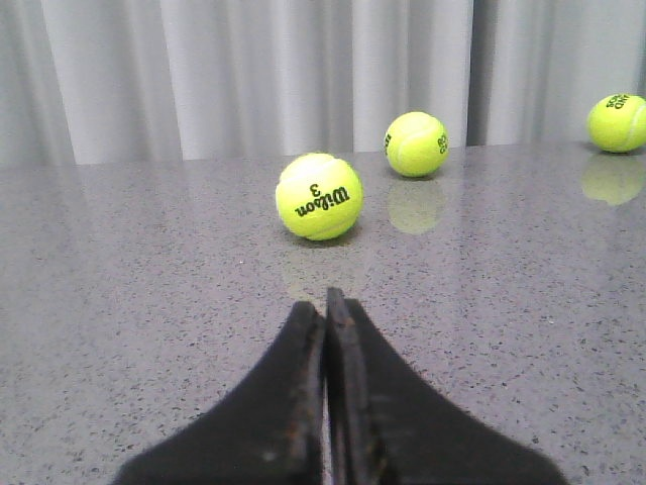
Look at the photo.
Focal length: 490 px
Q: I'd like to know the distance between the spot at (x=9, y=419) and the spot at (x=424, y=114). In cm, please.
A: Approximately 44 cm.
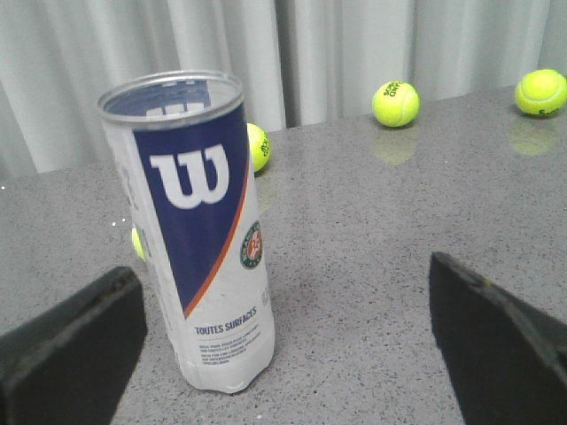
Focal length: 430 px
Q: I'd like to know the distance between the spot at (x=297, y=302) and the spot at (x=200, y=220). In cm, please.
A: Approximately 18 cm.
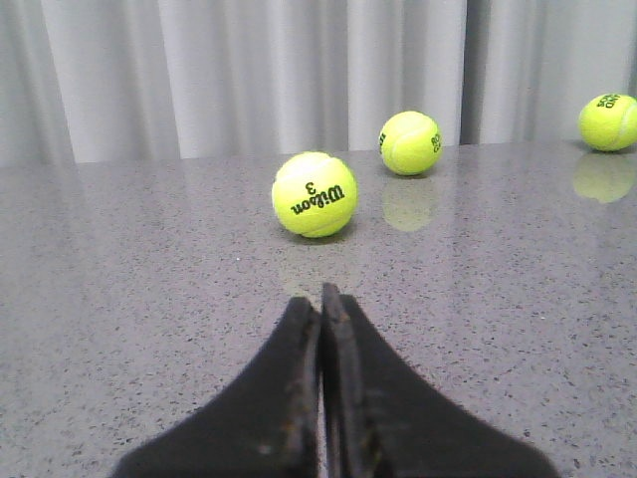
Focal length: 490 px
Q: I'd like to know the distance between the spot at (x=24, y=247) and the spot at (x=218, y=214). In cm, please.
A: Approximately 16 cm.
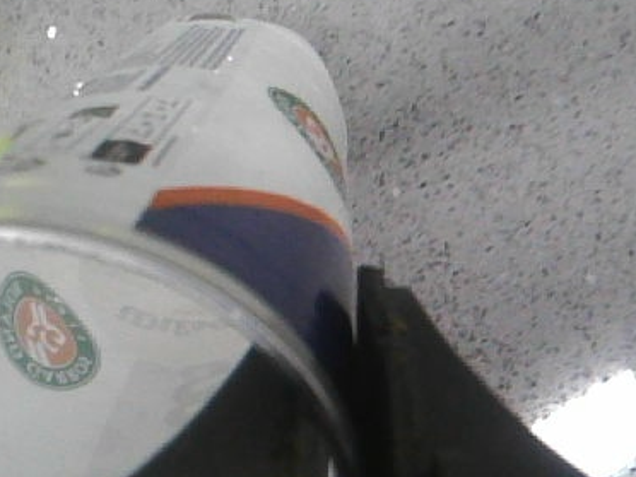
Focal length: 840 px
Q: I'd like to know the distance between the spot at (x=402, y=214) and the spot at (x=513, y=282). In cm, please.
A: Approximately 5 cm.
